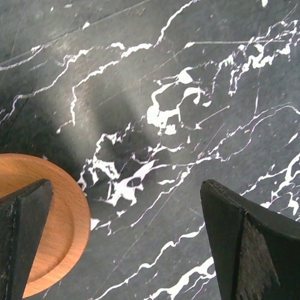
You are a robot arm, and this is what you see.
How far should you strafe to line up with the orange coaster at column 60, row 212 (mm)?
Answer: 38mm to the left.
